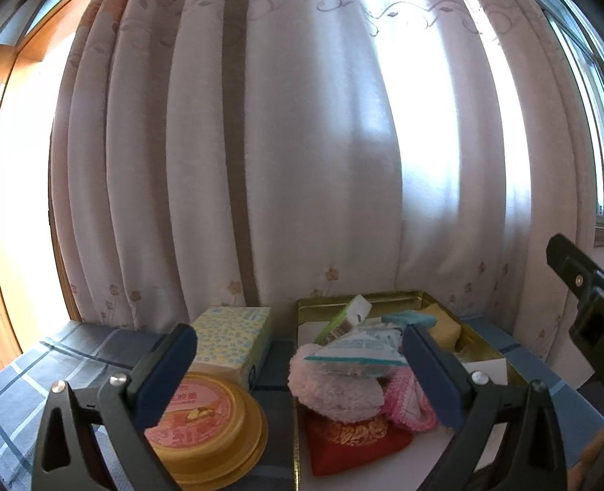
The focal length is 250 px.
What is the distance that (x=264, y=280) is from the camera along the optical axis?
1.050 feet

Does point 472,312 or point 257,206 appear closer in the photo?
point 257,206

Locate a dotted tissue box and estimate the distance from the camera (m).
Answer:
(232,339), 0.233 m

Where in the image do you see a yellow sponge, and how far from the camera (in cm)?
(443, 327), 24.1 cm

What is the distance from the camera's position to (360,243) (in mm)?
313

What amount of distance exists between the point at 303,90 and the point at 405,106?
0.14 metres

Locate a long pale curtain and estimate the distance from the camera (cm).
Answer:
(305, 160), 28.1 cm

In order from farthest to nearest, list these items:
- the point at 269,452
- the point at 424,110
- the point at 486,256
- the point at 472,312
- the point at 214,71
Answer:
the point at 472,312, the point at 486,256, the point at 424,110, the point at 214,71, the point at 269,452

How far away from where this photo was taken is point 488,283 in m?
0.32

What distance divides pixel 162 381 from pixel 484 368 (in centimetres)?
22.0

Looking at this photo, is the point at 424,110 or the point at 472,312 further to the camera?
the point at 472,312

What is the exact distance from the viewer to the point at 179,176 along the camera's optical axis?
0.27 meters

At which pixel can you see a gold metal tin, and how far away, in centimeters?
(411, 298), 34.3 centimeters

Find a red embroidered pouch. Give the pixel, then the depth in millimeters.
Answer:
(346, 440), 125 millimeters

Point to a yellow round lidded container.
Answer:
(200,424)

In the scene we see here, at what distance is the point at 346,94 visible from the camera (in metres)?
0.26

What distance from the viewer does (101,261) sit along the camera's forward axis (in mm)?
295

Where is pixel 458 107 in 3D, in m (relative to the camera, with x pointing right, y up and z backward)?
(0.216, 0.192, -0.253)

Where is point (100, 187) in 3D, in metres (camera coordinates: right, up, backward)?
(-0.303, 0.092, -0.275)

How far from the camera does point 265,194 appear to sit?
290 mm

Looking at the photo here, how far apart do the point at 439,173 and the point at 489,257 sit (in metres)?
0.16

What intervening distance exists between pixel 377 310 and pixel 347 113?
10.70 inches

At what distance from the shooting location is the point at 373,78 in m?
0.25
